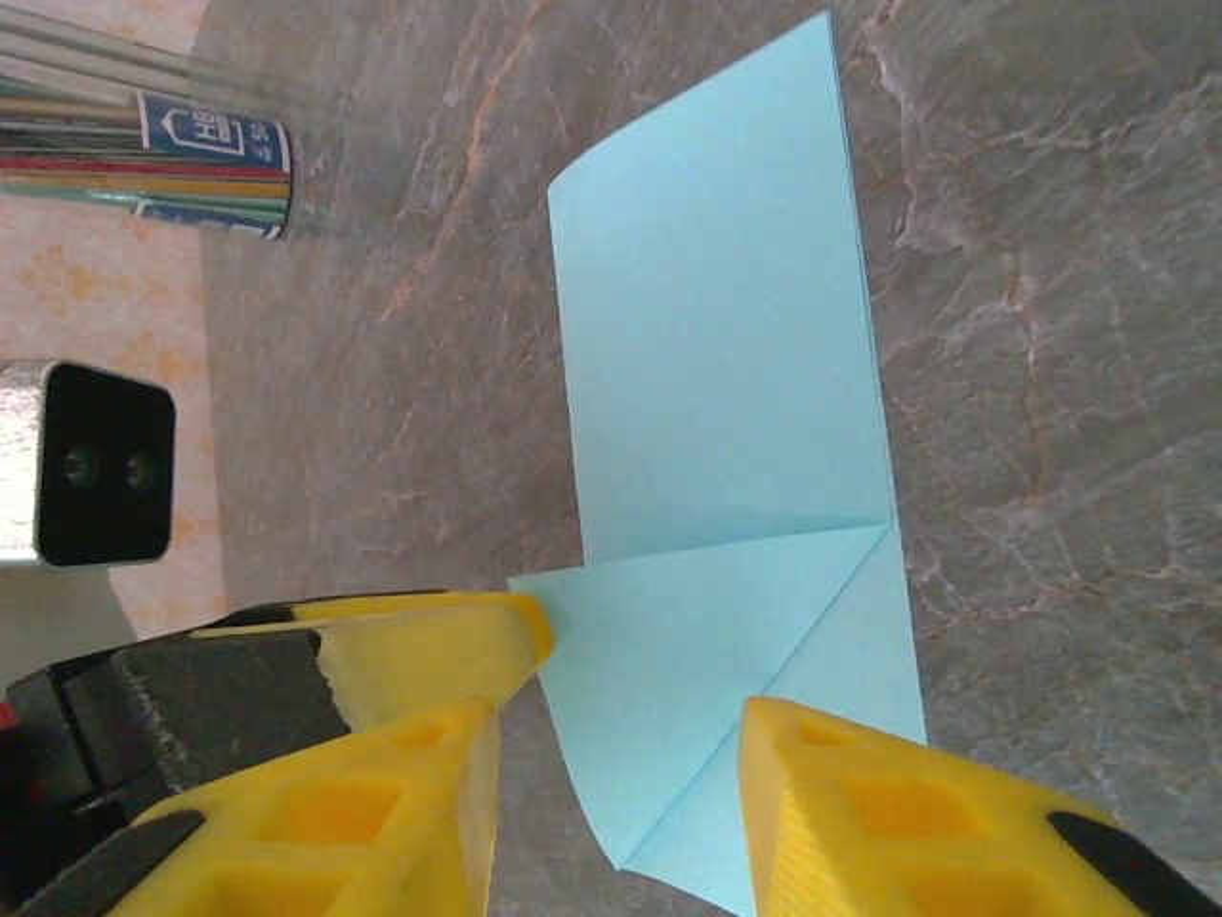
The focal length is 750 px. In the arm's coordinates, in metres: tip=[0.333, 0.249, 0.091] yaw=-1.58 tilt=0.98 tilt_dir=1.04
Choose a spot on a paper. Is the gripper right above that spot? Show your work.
Paper: at (739, 577)
Where the gripper would land: (933, 633)
Error right in the image: about -0.046 m
Error up in the image: about 0.004 m
Image right, in the arm's axes = (cos(yaw), sin(yaw)) = (cos(-1.58), sin(-1.58)) = (-0.009, -1.000)
Image up, in the arm's axes = (-sin(yaw), cos(yaw)) = (1.000, -0.009)
Move = error right * image right + error up * image up = -0.046 * (-0.009, -1.000) + 0.004 * (1.000, -0.009) = (0.004, 0.046) m
New position = tip + move = (0.333, 0.249) + (0.004, 0.046) = (0.337, 0.295) m
Length of the move = sqrt(0.004^2 + 0.046^2) = 0.046 m
Lined up (within 0.02 m)? 0.046 >= 0.02, so no
